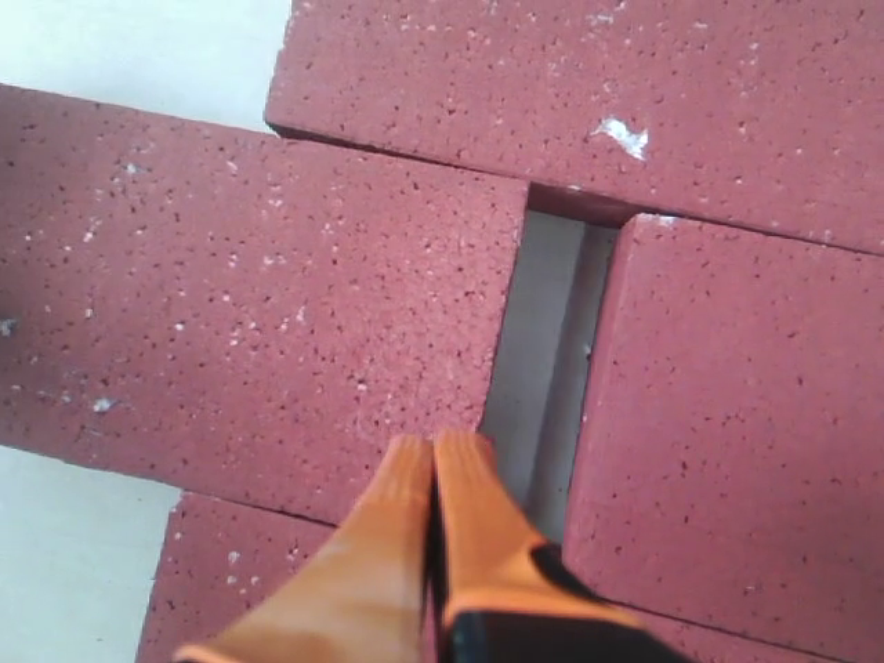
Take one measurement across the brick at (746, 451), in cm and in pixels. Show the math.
Actual size ≈ 11.6 cm
Opposite edges: (718, 625), (781, 240)
Apparent size = sqrt((781 - 718)^2 + (625 - 240)^2) = 390 px
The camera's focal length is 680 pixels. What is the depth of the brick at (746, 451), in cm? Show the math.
Depth = focal length * actual size / apparent size = 680 * 11.6 / 390 = 20.2 cm
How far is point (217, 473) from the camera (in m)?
0.220
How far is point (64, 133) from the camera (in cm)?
23.1
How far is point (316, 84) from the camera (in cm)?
22.6
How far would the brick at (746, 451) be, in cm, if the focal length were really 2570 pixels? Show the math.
Depth = focal length * actual size / apparent size = 2570 * 11.6 / 390 = 76.4 cm
